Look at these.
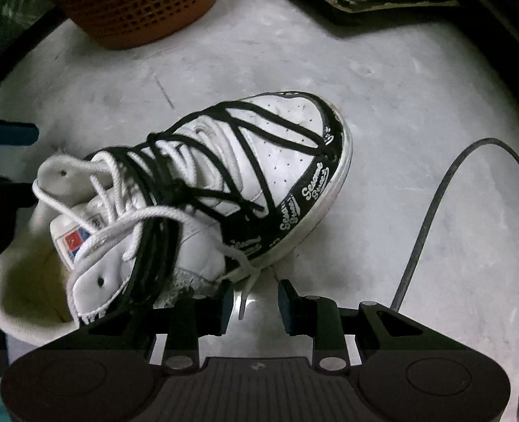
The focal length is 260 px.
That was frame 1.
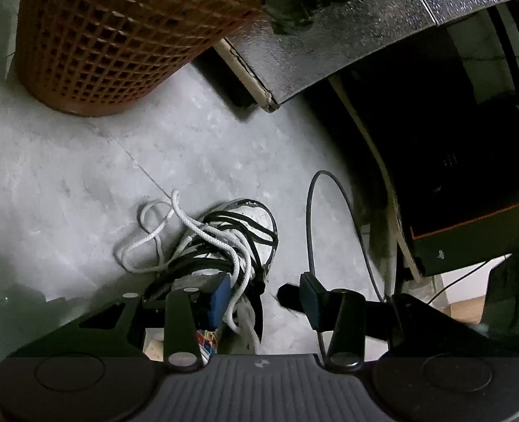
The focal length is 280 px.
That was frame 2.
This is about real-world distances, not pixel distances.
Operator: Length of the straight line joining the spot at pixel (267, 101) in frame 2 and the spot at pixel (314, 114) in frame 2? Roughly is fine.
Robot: About 34 cm apart.
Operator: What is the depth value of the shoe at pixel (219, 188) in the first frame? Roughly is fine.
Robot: 14 cm, roughly.
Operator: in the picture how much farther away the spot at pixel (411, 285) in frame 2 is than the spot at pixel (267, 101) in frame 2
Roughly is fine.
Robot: The gap is 35 cm.
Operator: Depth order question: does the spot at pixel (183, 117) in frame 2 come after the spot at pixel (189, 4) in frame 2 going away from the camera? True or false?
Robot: True
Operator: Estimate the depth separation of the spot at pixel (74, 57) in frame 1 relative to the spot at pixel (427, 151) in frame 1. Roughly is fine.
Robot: 5 cm behind.
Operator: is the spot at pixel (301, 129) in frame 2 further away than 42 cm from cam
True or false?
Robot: True
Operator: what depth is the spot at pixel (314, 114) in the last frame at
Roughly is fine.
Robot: It's about 68 cm away.
